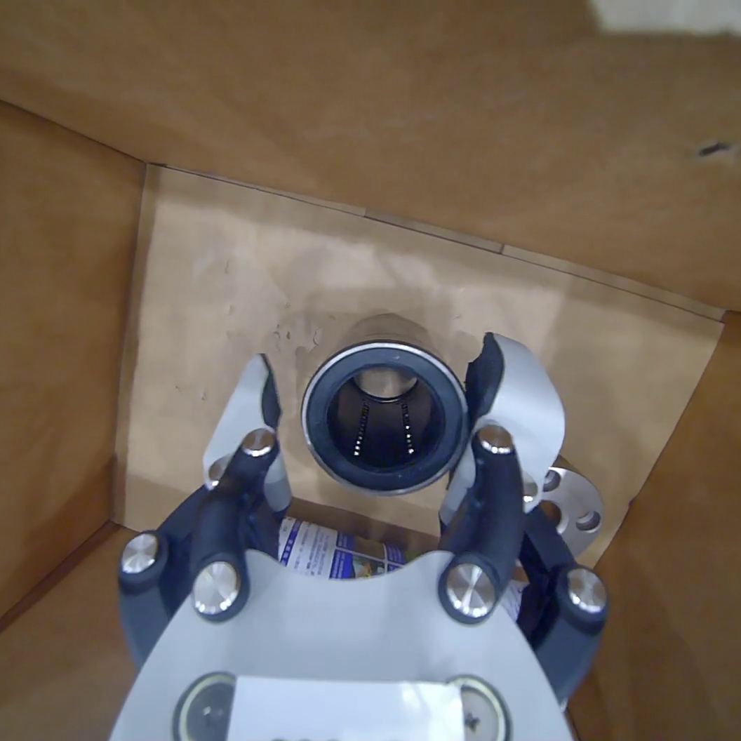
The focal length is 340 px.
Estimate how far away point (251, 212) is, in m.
0.155
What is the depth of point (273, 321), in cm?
16.7
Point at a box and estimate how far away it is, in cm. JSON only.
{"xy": [411, 140], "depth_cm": 6.7}
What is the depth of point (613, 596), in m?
0.164
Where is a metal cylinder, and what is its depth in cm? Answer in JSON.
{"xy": [385, 419], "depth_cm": 12.8}
